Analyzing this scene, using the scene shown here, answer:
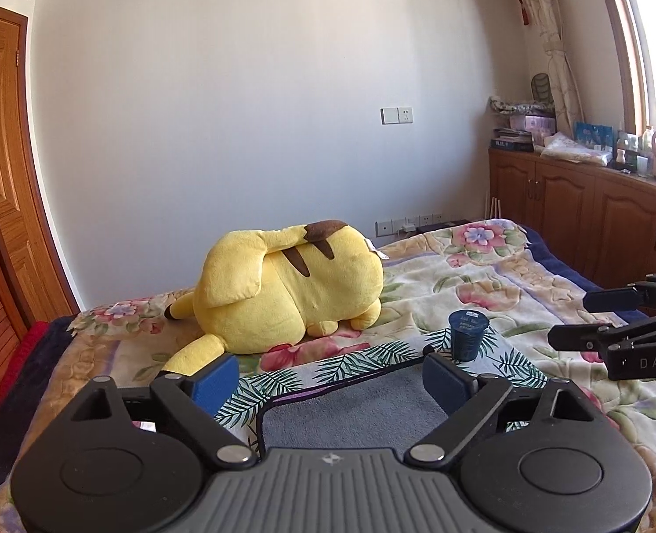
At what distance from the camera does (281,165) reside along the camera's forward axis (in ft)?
4.940

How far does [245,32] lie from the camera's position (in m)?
1.210

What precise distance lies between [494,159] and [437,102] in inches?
18.57

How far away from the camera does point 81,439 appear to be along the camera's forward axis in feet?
0.167

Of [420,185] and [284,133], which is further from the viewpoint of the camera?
[420,185]

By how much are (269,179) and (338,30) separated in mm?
831

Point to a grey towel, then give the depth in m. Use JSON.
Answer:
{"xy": [352, 411], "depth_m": 0.422}

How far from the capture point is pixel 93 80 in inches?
43.09

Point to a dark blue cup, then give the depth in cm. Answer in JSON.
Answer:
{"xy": [467, 334], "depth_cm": 46.5}

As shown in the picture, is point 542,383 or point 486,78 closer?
point 542,383

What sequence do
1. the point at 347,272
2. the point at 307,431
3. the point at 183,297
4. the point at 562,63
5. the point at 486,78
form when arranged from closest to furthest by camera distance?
the point at 307,431 → the point at 347,272 → the point at 183,297 → the point at 562,63 → the point at 486,78

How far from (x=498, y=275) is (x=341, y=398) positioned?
0.555 m

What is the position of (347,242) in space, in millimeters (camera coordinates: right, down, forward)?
(38, -47, 634)

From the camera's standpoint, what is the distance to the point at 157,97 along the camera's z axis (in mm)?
1236

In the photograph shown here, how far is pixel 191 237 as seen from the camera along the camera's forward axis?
1.536m

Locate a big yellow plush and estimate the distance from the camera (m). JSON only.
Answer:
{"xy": [291, 290], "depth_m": 0.609}

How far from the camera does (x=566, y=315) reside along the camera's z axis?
0.572 meters

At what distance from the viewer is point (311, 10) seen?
1.222 metres

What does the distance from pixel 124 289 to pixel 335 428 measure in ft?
5.300

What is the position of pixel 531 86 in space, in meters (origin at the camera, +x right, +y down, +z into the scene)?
(1.262, -1.148, 1.522)
